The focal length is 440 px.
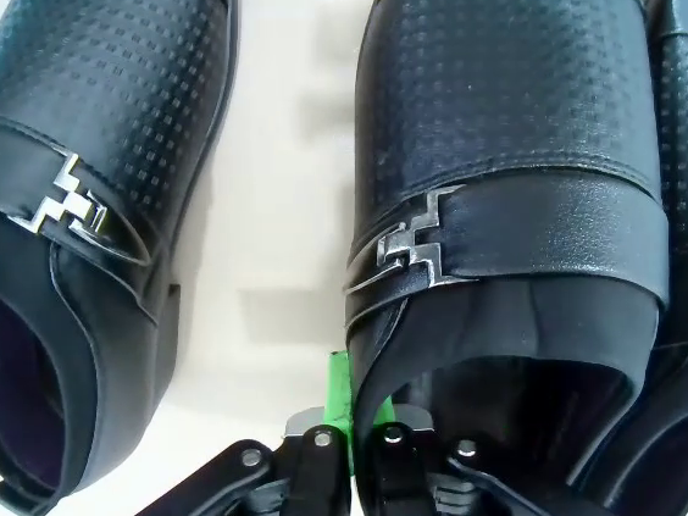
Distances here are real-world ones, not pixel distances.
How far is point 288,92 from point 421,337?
0.358 ft

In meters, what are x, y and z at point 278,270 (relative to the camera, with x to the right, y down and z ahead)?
(-0.027, 0.005, 0.181)

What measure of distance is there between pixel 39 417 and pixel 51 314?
88mm

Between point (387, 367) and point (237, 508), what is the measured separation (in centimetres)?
4.7

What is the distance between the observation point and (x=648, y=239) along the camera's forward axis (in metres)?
0.08

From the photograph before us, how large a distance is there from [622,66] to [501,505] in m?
0.11

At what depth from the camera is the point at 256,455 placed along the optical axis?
0.10 metres

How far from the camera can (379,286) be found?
101mm

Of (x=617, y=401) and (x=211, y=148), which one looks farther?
(x=211, y=148)

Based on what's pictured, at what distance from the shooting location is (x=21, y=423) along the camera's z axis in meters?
0.14

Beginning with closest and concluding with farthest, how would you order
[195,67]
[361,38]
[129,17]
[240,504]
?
[240,504]
[129,17]
[195,67]
[361,38]

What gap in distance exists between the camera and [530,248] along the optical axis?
0.265ft

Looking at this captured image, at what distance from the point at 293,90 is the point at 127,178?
2.82 inches

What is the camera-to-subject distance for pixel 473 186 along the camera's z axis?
9.2cm

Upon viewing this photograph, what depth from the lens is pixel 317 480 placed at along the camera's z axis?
0.09 m

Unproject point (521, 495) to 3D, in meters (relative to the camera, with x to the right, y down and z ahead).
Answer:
(0.037, 0.049, 0.077)

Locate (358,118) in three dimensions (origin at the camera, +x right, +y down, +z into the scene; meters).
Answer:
(0.004, -0.046, 0.142)

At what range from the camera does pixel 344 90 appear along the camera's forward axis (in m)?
0.15

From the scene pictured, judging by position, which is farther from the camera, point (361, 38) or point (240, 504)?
point (361, 38)

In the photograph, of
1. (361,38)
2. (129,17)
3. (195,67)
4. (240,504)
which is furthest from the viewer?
(361,38)

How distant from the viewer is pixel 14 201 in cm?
8.9

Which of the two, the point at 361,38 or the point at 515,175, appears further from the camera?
the point at 361,38

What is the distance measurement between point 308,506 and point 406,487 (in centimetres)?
2.2
